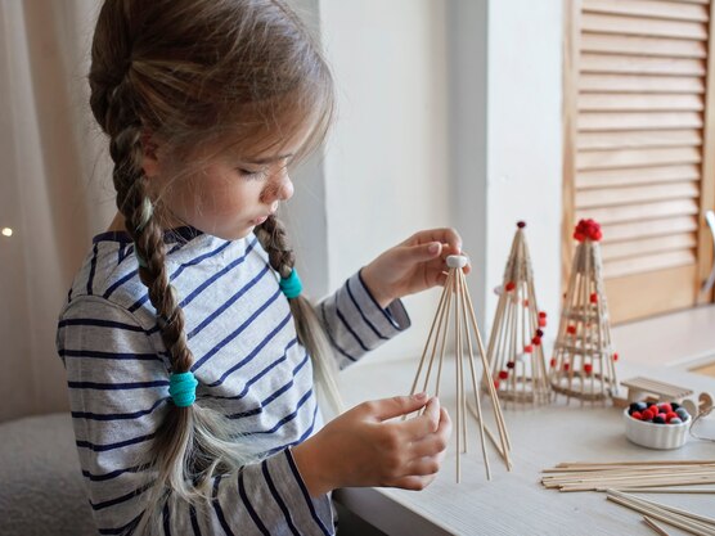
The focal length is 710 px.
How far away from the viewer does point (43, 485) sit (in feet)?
2.95

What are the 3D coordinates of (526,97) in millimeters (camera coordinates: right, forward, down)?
(270, 1129, -273)

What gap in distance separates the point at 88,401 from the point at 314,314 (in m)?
0.33

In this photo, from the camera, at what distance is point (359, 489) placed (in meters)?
0.79

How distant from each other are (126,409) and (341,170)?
524 mm

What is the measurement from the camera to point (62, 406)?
39.5 inches

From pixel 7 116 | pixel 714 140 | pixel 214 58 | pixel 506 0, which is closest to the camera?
pixel 214 58

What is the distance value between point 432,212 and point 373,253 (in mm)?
130

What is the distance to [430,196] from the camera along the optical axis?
3.76ft

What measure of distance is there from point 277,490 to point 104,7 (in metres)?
0.48

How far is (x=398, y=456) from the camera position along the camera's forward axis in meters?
0.62

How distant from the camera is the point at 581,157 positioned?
1281 millimetres

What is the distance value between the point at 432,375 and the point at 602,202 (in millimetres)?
509

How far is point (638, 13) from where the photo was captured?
4.21 ft

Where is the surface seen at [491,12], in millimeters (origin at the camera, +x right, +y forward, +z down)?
(202, 1063, -385)

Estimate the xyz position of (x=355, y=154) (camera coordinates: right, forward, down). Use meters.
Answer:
(0.00, 1.06, -0.17)

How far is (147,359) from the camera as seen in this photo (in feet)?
2.16

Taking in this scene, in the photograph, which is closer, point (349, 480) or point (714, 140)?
point (349, 480)

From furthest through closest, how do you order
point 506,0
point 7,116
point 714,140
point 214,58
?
point 714,140
point 506,0
point 7,116
point 214,58

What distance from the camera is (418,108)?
111 centimetres

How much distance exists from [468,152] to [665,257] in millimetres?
532

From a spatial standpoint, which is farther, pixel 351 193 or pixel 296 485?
pixel 351 193

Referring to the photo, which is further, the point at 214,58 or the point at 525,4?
the point at 525,4
